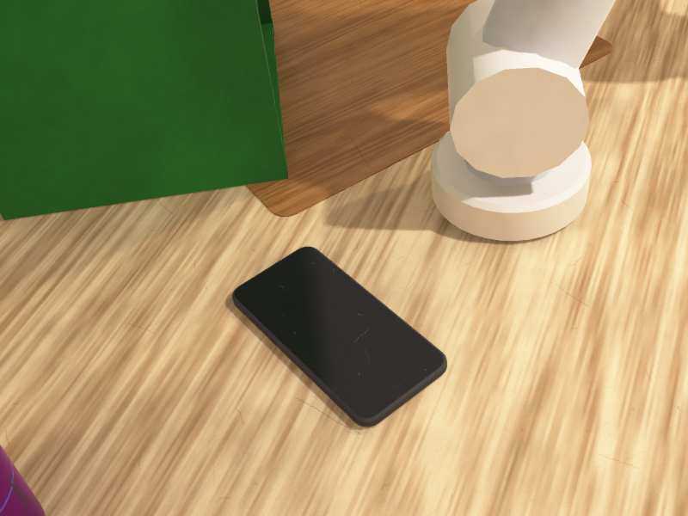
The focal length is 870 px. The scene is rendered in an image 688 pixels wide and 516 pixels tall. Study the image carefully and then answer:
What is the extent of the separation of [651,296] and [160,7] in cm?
38.1

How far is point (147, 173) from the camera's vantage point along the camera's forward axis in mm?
685

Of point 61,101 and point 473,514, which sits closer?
point 473,514

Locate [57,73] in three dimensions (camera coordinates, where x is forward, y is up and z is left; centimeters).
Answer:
(61.5, 13.0, 20.2)

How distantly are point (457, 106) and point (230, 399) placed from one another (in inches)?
9.28

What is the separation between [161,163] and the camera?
68.0 cm

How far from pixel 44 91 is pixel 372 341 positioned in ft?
0.97

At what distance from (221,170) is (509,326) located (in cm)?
26.2

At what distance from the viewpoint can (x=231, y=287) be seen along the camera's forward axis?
0.63 m

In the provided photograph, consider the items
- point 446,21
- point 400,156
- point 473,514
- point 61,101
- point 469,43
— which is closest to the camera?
point 473,514

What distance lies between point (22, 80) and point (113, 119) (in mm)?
68

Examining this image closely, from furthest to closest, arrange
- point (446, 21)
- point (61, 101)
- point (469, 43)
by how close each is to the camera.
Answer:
1. point (446, 21)
2. point (61, 101)
3. point (469, 43)

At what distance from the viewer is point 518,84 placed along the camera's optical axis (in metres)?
0.54

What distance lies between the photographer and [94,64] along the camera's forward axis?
2.012 feet

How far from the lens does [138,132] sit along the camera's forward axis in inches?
25.87

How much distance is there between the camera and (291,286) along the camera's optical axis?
609 millimetres

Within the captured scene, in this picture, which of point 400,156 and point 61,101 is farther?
point 400,156

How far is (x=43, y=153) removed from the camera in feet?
2.17

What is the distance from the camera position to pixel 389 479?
0.50 m

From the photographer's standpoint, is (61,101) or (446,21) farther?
(446,21)

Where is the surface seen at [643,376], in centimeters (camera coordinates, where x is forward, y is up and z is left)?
(53.7, -7.3, -18.4)

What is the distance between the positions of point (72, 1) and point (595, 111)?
41.9 cm

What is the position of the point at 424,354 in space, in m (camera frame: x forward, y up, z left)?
(0.555, -0.061, -0.051)
